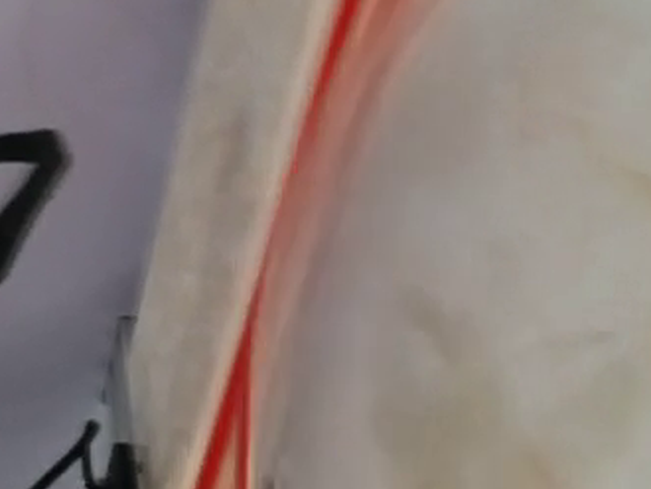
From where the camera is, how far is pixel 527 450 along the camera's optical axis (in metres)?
0.211

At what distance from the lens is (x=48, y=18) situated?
589 millimetres

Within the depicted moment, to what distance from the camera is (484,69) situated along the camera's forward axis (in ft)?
0.815

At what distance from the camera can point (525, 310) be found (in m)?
0.218

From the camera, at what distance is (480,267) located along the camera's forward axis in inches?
9.43

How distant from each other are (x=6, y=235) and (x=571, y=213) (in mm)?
259

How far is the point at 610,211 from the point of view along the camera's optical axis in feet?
0.636

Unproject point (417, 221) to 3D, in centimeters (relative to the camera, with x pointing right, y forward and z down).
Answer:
(2.5, 27.5, -0.6)

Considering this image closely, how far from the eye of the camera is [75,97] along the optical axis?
62.0cm

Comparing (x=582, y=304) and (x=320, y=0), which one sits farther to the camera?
(x=320, y=0)

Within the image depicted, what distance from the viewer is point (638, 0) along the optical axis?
19.1 cm

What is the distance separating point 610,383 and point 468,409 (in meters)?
0.055

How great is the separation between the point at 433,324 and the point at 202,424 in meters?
0.233

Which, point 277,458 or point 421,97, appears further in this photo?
point 277,458

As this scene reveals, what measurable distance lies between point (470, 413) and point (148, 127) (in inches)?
17.59

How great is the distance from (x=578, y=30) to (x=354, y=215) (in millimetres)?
122

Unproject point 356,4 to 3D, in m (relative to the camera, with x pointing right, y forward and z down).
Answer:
(0.010, 0.314, -0.076)

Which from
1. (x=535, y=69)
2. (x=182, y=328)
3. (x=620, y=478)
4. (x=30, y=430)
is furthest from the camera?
(x=30, y=430)

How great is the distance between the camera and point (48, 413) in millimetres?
747

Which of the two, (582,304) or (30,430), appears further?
(30,430)

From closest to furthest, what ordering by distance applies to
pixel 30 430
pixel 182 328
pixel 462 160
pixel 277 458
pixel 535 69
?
pixel 535 69 → pixel 462 160 → pixel 277 458 → pixel 182 328 → pixel 30 430

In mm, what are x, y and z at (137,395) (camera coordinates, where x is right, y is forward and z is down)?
(-118, 620, 95)

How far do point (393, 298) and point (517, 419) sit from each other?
0.076 m
